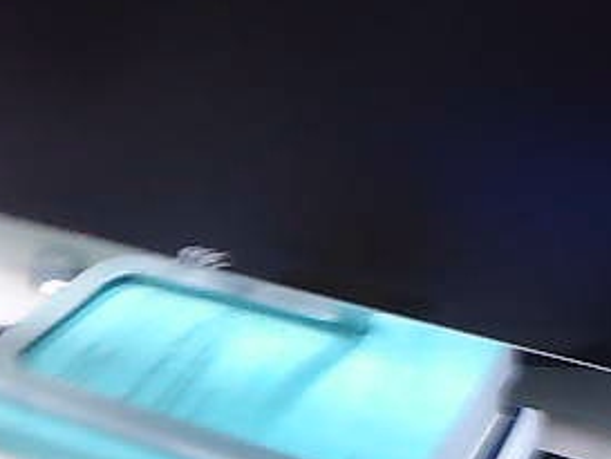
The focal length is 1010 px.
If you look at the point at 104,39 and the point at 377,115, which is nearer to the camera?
the point at 377,115

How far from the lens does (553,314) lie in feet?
1.362

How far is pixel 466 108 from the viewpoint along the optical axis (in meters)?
0.389

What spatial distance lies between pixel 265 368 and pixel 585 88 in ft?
0.903

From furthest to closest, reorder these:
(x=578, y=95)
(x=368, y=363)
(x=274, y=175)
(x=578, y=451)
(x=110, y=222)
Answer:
(x=578, y=451), (x=368, y=363), (x=110, y=222), (x=274, y=175), (x=578, y=95)

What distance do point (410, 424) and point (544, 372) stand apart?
220 mm

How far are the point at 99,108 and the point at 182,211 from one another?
6.0cm

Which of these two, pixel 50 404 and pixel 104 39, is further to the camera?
pixel 50 404

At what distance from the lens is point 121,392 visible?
560 millimetres

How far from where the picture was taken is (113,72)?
0.471 m

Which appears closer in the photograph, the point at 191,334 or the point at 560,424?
the point at 191,334

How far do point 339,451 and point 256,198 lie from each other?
13.7 cm

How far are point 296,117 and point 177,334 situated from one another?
217 millimetres

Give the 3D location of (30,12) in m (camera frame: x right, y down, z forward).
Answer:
(-0.122, -0.096, 0.477)

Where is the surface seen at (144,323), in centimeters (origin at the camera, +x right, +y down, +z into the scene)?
(-9.6, 5.7, 61.7)

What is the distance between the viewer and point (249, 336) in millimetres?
598

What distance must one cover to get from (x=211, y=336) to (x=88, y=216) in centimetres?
11.3

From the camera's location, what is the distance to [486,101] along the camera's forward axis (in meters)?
0.383

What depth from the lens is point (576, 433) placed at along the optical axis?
0.651 meters

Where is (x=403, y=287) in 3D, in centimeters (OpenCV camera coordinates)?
(4.4, 2.6, 44.9)

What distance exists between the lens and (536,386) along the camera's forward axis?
0.695 m

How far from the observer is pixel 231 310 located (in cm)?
62.3

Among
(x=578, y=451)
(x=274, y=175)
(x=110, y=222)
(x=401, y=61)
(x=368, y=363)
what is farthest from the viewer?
(x=578, y=451)
